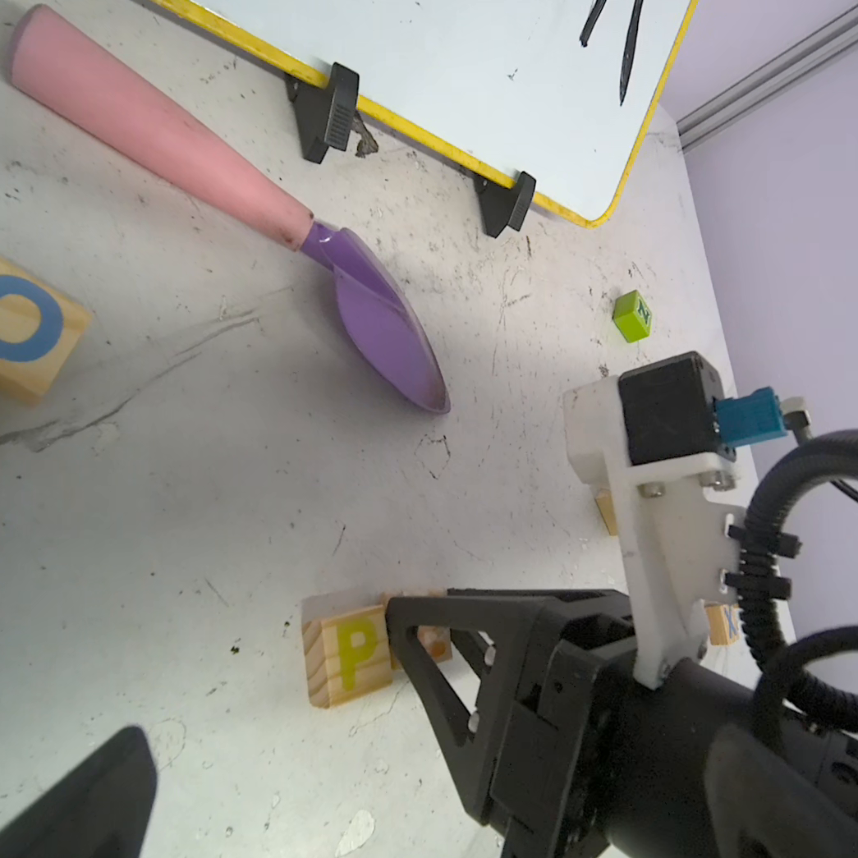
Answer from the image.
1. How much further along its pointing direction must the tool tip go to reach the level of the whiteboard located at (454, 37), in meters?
The whiteboard located at (454, 37): 0.275 m.
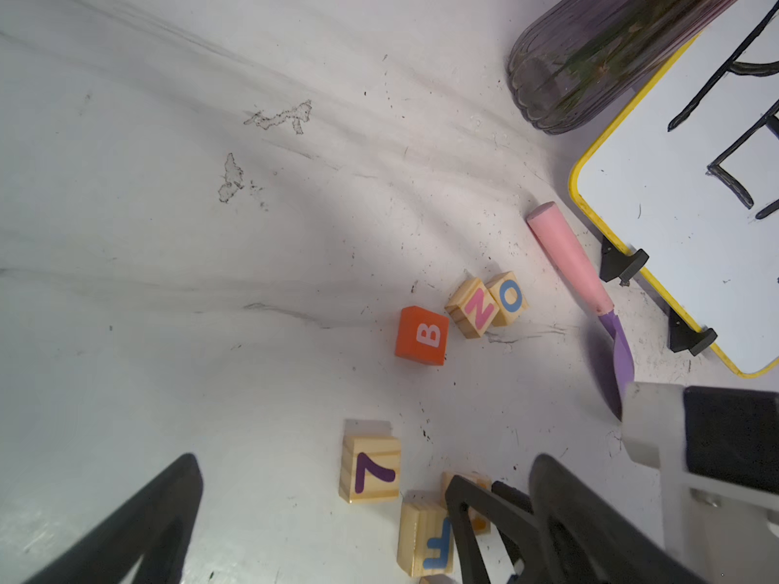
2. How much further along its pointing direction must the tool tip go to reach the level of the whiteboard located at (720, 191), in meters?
The whiteboard located at (720, 191): 0.250 m.
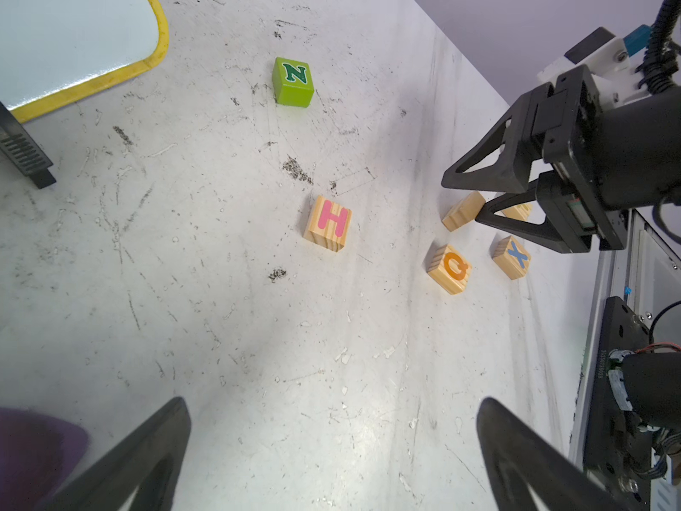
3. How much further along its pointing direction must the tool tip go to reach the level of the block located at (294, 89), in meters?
The block located at (294, 89): 0.208 m.
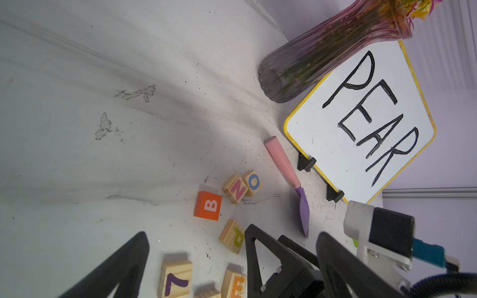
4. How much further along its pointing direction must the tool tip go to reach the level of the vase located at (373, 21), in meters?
The vase located at (373, 21): 0.208 m.
